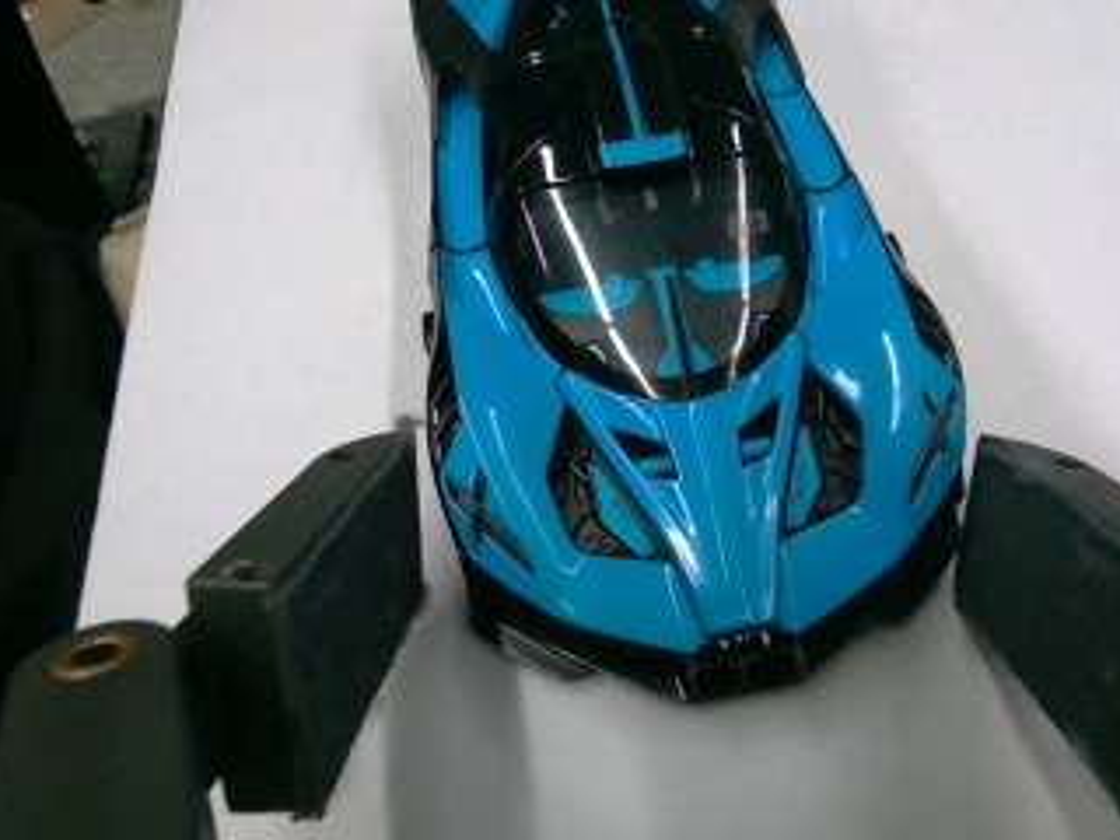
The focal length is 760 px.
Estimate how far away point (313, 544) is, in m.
0.066
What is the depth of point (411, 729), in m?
0.100
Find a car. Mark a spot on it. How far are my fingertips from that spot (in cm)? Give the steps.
Where the fingertips would meet: pixel (675, 464), depth ~ 11.2 cm
Car: pixel (694, 393), depth ~ 8.3 cm
Forward = object depth - fingertip depth = 8.3 - 11.2 = -2.9 cm
Right of the fingertips ~ 0.0 cm
Down from the fingertips ~ -0.9 cm
Total distance = sqrt(forward**2 + right**2 + down**2) = sqrt((-2.9)**2 + 0.0**2 + (-0.9)**2) = 3.0 cm
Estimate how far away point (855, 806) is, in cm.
9.2
